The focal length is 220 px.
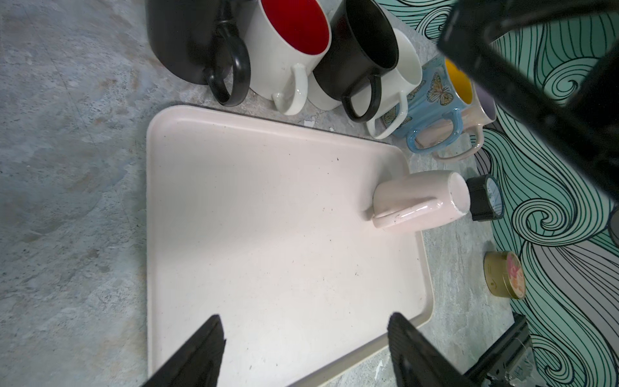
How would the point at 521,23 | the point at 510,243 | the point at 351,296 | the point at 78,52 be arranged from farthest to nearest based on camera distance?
the point at 510,243 > the point at 351,296 > the point at 78,52 > the point at 521,23

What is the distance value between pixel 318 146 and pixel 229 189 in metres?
0.135

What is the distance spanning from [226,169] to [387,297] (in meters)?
0.269

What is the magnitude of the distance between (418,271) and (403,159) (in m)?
0.180

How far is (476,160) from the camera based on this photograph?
62.5 centimetres

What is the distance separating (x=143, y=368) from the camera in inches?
6.44

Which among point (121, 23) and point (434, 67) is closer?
point (121, 23)

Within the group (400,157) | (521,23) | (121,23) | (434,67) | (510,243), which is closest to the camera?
(521,23)

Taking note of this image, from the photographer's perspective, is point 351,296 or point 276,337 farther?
point 351,296

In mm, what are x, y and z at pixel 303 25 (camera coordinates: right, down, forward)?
(-2, -188, 251)

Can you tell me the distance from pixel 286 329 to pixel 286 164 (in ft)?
0.556

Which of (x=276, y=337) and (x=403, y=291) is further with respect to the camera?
(x=403, y=291)

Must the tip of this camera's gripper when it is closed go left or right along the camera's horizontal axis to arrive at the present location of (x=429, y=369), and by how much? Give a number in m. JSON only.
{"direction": "right", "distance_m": 0.037}

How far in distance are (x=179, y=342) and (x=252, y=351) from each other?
0.064 metres

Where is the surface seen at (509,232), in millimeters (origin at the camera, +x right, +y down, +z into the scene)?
(566, 85, 601)

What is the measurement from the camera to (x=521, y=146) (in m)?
0.580

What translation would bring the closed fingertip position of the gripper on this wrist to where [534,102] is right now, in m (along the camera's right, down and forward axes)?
(0.076, -0.081, -0.023)

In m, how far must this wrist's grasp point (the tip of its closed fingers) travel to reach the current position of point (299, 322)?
0.157

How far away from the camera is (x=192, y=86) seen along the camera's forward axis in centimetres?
22.5

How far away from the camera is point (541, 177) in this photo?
55.0 cm

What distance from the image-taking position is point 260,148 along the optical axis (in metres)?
0.249

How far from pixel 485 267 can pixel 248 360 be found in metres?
0.552

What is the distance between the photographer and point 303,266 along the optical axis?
24.9cm

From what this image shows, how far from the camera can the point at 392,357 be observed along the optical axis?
88 millimetres

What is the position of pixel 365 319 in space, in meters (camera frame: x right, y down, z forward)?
(0.079, 0.146, 0.282)

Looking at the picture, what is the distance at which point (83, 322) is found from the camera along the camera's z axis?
151 millimetres

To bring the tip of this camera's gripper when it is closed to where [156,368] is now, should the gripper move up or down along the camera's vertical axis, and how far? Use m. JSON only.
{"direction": "down", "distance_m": 0.067}
